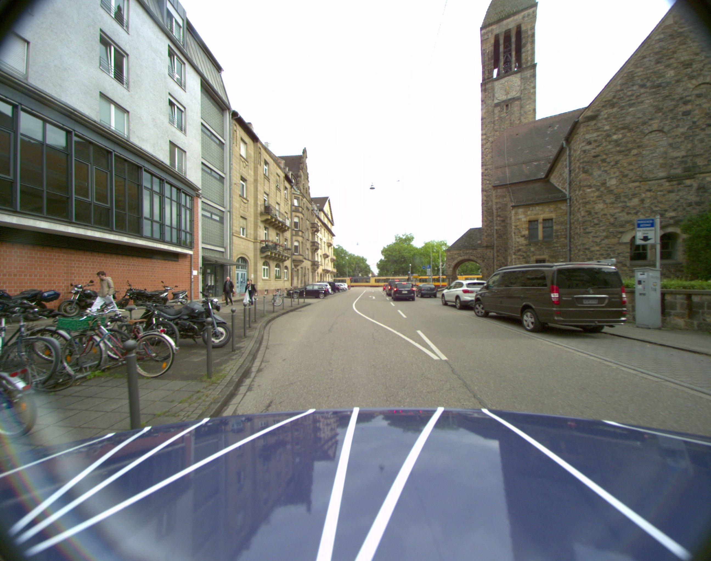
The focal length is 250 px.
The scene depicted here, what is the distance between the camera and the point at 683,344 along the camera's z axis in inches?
228

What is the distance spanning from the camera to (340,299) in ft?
82.6

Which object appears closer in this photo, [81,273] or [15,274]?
[15,274]

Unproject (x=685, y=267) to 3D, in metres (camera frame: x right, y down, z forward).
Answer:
(15.75, -0.75, 11.98)

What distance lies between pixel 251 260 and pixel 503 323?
21.6 m

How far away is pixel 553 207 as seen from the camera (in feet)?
55.0

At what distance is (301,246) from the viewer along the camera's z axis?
37.1 meters

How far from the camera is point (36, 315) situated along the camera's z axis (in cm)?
803

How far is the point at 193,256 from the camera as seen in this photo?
16247 mm

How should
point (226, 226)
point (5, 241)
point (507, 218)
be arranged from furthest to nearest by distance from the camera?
point (507, 218), point (226, 226), point (5, 241)

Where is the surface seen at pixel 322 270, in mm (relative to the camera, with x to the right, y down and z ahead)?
(-7813, -2886, 56053)

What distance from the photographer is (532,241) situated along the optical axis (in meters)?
17.6

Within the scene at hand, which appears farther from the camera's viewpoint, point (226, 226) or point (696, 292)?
point (226, 226)

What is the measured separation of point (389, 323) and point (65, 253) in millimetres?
12761

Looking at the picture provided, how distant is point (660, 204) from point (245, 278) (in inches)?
1115

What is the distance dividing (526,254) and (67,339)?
21.4 m

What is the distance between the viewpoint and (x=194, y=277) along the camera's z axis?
53.5 ft

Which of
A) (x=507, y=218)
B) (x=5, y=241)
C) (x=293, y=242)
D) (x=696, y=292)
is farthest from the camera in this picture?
(x=293, y=242)

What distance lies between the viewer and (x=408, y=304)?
18745 mm

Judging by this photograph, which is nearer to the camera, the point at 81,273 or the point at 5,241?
the point at 5,241

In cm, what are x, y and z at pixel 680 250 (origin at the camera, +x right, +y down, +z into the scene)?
(1620, -165, 1249)

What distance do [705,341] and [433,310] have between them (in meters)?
9.35

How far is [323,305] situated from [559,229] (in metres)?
17.1
